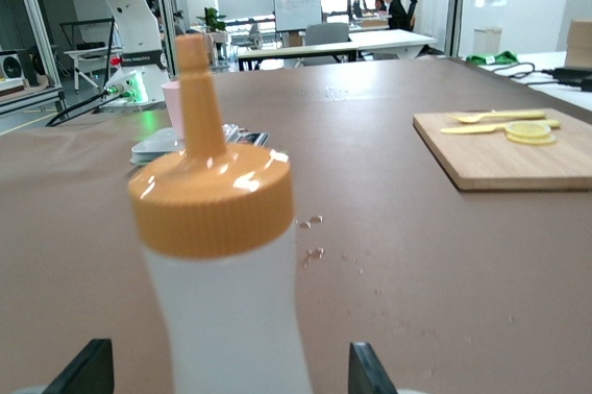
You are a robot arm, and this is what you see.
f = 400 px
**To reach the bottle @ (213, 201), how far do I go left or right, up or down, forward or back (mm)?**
Move the gripper 2 millimetres left, 66 millimetres up and 48 millimetres back.

